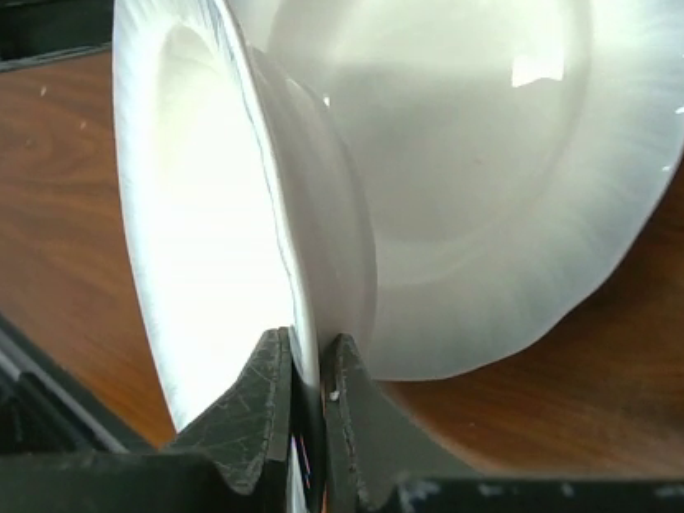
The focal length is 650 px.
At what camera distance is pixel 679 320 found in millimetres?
197

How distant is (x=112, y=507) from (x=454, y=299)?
203 millimetres

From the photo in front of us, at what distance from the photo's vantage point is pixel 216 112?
0.212 metres

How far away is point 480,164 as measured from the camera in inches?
9.12

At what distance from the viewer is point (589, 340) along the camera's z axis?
0.216 meters

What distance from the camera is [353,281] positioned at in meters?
0.150

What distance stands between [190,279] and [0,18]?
0.410 ft

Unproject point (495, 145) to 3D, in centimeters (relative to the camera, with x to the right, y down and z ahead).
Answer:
(5.3, -3.8, 22.8)

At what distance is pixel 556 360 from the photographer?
0.224m

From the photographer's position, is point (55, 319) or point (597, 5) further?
point (55, 319)

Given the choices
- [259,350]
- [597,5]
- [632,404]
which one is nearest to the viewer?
[259,350]

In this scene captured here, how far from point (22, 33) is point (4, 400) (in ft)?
1.370

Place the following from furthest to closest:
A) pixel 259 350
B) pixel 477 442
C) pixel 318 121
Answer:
pixel 477 442, pixel 318 121, pixel 259 350

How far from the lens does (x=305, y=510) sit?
0.379ft

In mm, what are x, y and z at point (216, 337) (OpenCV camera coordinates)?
(-45, 29, 232)

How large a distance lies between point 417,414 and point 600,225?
0.387 ft

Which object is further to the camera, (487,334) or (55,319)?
(55,319)

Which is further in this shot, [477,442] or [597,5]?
[477,442]

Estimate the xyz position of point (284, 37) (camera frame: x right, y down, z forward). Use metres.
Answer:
(-0.025, -0.093, 0.276)

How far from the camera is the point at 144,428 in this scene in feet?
1.387

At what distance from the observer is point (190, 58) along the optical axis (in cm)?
20.0

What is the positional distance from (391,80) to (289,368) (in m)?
0.171

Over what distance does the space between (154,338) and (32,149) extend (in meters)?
0.382
